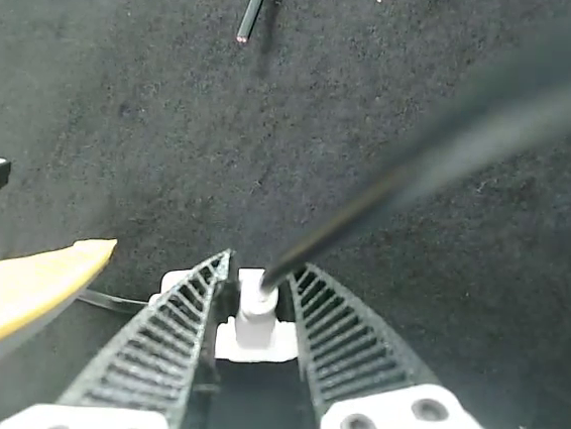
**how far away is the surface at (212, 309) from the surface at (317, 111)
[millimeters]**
About 94 mm apart.

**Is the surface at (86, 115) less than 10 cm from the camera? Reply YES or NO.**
NO

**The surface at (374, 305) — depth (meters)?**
Depth: 0.151 m.

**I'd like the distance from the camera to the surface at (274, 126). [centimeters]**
17.7 cm, roughly.

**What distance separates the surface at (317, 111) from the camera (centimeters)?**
The camera is 17.2 cm from the surface at (317, 111).

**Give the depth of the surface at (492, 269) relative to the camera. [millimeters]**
That's 142 mm.

